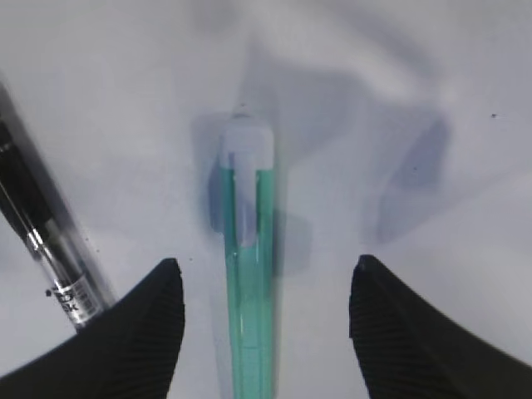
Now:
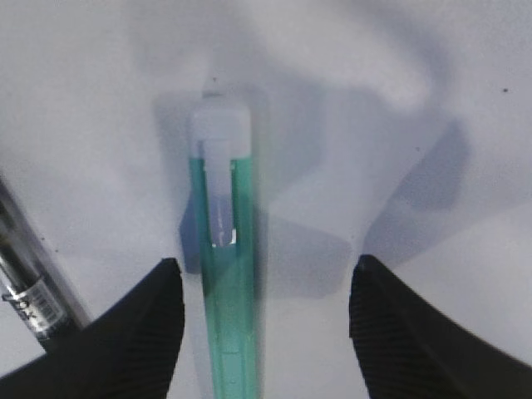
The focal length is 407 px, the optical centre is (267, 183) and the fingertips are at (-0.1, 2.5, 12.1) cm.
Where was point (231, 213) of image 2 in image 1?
[255, 218]
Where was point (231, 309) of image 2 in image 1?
[251, 305]
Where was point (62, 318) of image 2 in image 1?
[99, 312]
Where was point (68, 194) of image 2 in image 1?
[112, 199]
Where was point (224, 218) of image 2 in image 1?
[249, 222]
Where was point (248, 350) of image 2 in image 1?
[265, 344]
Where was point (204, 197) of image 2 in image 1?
[232, 203]
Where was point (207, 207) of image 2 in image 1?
[234, 212]
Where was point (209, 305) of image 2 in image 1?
[231, 300]
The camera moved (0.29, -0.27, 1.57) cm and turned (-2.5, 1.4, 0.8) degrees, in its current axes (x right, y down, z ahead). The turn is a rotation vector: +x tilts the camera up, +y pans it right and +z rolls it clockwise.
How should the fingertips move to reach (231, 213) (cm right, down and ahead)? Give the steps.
Match in image 1: (255, 218)
Lens distortion: small
Without the rotation = (255, 218) rotated by (2.5, -1.4, -0.8) degrees = (245, 200)
Shift in x = 245 - 231 = 14 px
Pixels from centre = 245 - 267 = -22 px
Depth = (focal length * move right - pixels from centre * move ahead) / shift = (407 * 0.29 - (-22) * 1.57) / 14 = (118.03 - (-34.54)) / 14 = 152.57 / 14 = 10.9 cm
Right of the camera = (x - centre x) * depth / focal length = (231 - 267) * 10.9 / 407 = -1.0 cm
Down from the camera = (y - centre y) * depth / focal length = (213 - 183) * 10.9 / 407 = 0.8 cm
From the fingertips = (right, down, depth) - fingertips = (-1.0, 0.8, 10.9) - (-0.1, 2.5, 12.1) = (-0.9, -1.7, -1.2) cm
Between the fingers? no
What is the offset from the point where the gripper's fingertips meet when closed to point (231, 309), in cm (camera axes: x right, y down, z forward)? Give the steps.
Match in image 1: (251, 305)
Lens distortion: small
Without the rotation = (251, 305) rotated by (2.5, -1.4, -0.8) degrees = (243, 286)
Shift in y = 286 - 309 = -23 px
Pixels from centre = 286 - 183 = 103 px
Depth = (focal length * move down - pixels from centre * move ahead) / shift = (407 * (-0.27) - 103 * 1.57) / (-23) = (-109.89 - 161.71) / (-23) = -271.6 / (-23) = 11.8 cm
Right of the camera = (x - centre x) * depth / focal length = (231 - 267) * 11.8 / 407 = -1.0 cm
Down from the camera = (y - centre y) * depth / focal length = (309 - 183) * 11.8 / 407 = 3.7 cm
From the fingertips = (right, down, depth) - fingertips = (-1.0, 3.7, 11.8) - (-0.1, 2.5, 12.1) = (-0.9, 1.2, -0.3) cm
Between the fingers? yes
